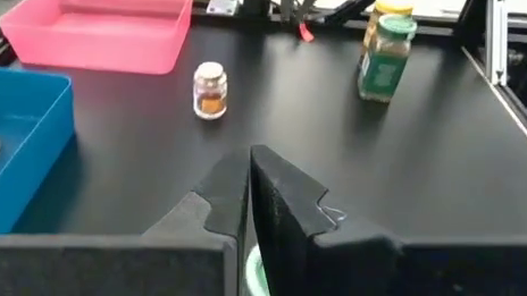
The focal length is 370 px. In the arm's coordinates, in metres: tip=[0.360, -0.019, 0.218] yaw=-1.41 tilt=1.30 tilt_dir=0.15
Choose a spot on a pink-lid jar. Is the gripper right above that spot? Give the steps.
Pink-lid jar: at (211, 92)
Spot straight below the gripper: below the image
Offset right in the image ≈ -0.009 m
Offset up in the image ≈ 0.284 m
Image right, in the arm's axes = (cos(yaw), sin(yaw)) = (cos(-1.41), sin(-1.41)) = (0.160, -0.987)
Image up, in the arm's axes = (-sin(yaw), cos(yaw)) = (0.987, 0.160)
Move = offset right · image right + offset up · image up = -0.009 · (0.160, -0.987) + 0.284 · (0.987, 0.160) = (0.279, 0.054) m
Target = tip + move = (0.360, -0.019) + (0.279, 0.054) = (0.639, 0.035) m
Length of the move = √(0.279² + 0.054²) = 0.284 m
Lined up (within 0.02 m)? 0.284 ≥ 0.02, so no
